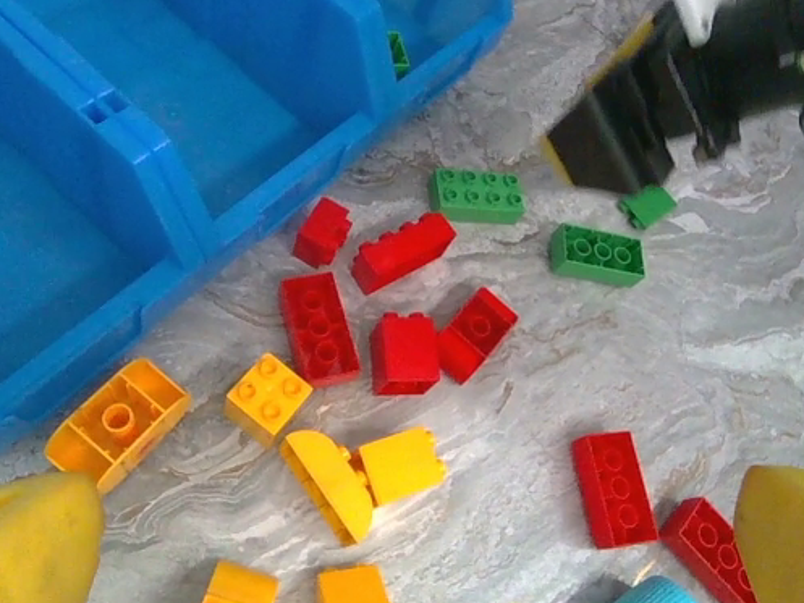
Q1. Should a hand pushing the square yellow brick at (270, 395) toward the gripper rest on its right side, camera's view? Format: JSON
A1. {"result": "no"}

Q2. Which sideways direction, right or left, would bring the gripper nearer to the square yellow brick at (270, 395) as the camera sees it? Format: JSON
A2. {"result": "left"}

